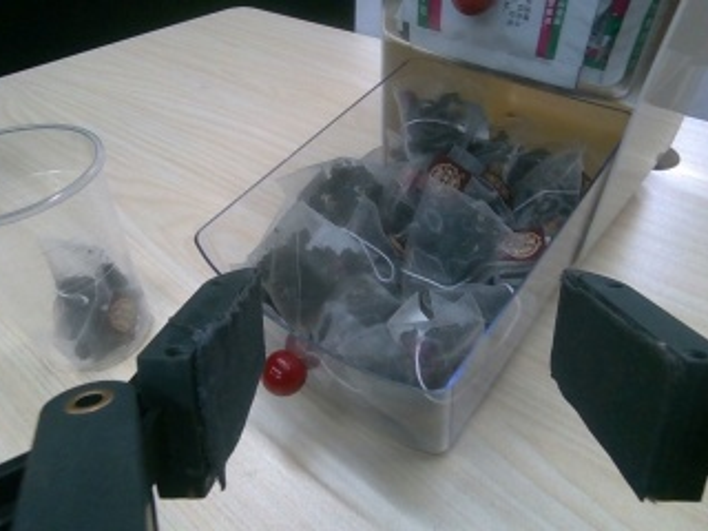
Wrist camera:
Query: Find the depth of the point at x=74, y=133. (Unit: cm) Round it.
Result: 20 cm.
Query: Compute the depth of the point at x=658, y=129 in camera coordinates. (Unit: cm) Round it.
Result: 24 cm.
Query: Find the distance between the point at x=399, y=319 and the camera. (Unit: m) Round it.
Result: 0.17 m.
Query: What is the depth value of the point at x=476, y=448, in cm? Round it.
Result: 19 cm.
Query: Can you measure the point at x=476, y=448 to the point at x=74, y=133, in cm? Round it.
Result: 21 cm.
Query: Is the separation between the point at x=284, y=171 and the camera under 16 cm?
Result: Nope.
